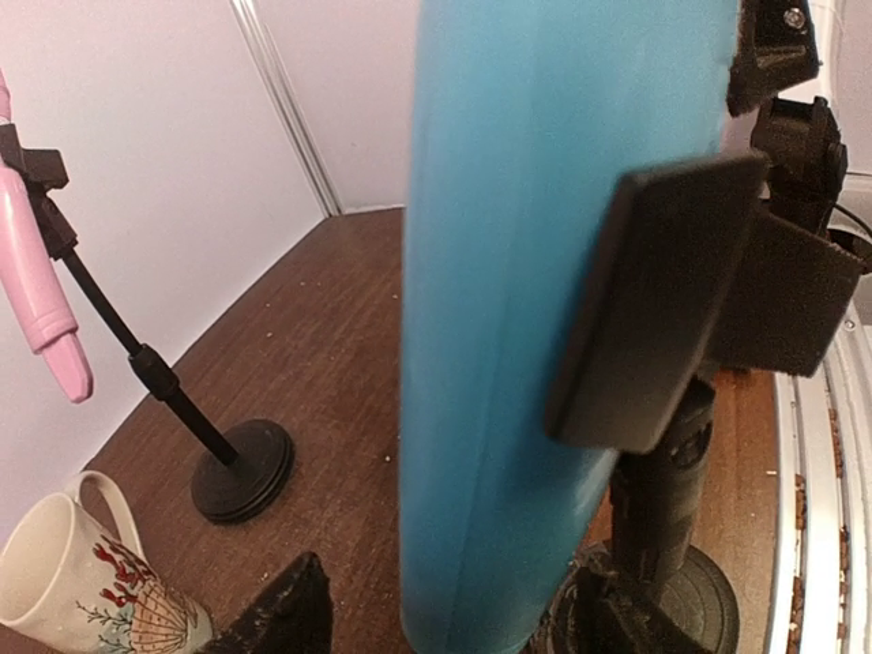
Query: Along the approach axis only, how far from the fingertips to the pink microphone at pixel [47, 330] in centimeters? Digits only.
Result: 10
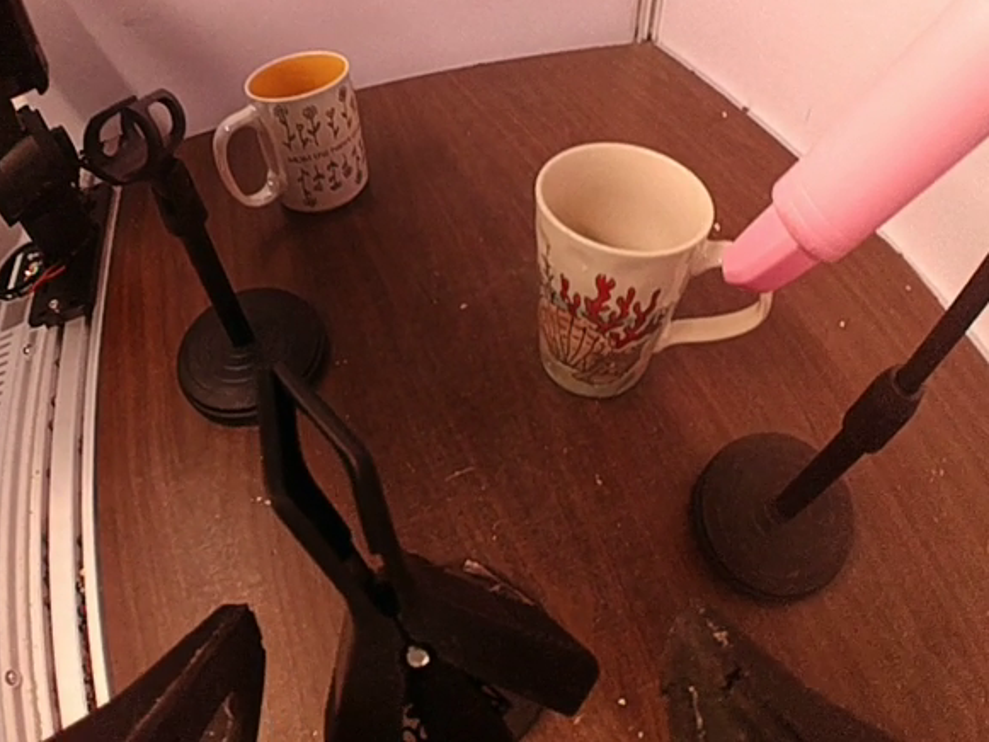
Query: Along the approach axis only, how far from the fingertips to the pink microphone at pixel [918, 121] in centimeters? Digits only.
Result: 6
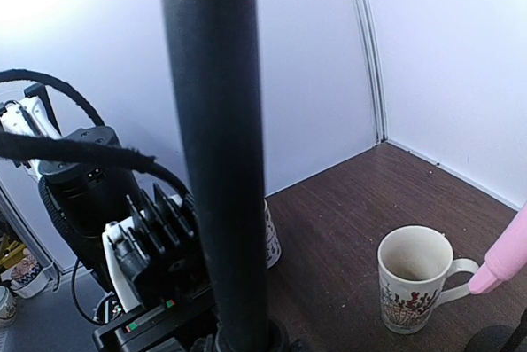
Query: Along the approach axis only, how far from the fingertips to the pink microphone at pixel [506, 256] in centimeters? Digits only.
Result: 7
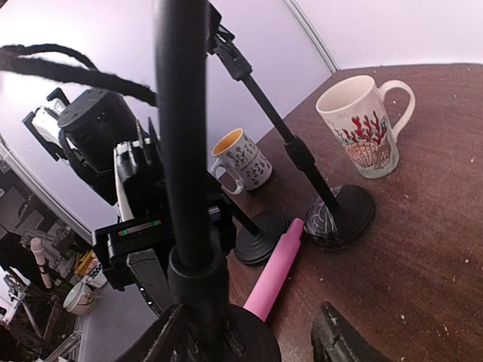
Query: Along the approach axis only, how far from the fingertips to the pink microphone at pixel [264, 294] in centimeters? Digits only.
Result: 16
